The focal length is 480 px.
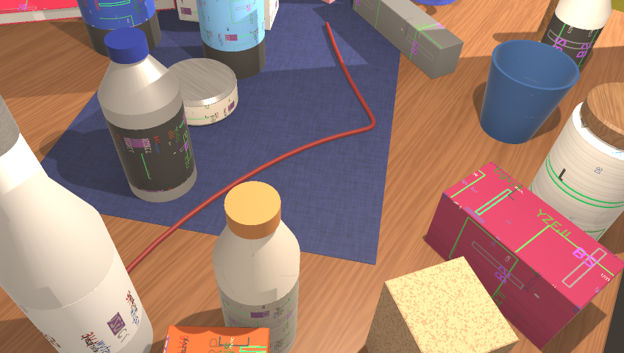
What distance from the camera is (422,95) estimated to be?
0.585m

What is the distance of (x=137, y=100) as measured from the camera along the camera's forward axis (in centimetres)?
37.5

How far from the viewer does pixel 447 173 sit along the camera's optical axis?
50.1 cm

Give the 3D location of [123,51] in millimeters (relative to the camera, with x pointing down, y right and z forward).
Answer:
(-92, -138, 354)

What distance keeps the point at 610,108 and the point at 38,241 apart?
0.380 meters

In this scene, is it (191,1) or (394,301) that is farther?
(191,1)

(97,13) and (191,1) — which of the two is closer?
(97,13)

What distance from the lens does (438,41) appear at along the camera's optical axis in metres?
0.584

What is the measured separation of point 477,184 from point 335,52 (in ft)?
1.012

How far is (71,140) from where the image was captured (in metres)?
0.508

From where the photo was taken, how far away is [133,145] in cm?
40.2

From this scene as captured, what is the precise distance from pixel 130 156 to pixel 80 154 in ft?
0.378

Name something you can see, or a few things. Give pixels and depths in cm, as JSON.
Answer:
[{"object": "can", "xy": [206, 90], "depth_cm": 51.8}, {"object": "bottle", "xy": [146, 118], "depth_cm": 38.3}, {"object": "box", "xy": [413, 34], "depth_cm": 60.8}]

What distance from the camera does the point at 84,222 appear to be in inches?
10.09

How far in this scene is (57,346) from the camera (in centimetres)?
30.5

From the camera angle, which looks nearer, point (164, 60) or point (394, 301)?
point (394, 301)

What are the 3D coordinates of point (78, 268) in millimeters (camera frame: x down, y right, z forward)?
(48, -122, 253)

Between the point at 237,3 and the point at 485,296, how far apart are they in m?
0.387
